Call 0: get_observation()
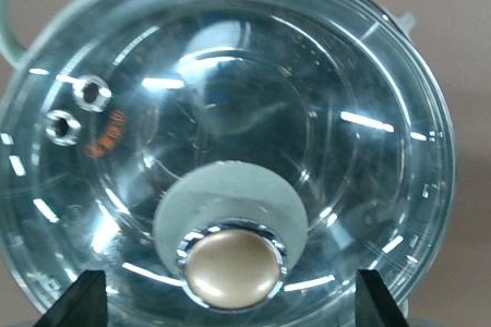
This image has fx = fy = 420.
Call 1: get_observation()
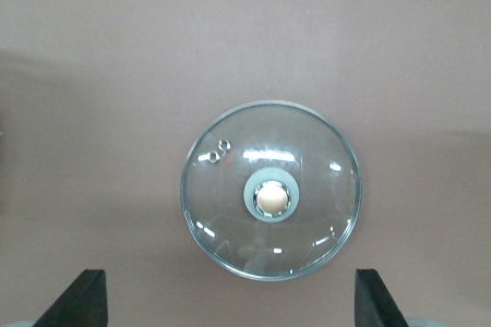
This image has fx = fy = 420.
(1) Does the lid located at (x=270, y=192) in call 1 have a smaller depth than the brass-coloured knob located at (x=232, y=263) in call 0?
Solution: no
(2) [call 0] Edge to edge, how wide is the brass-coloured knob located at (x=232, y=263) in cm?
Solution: 3.8 centimeters
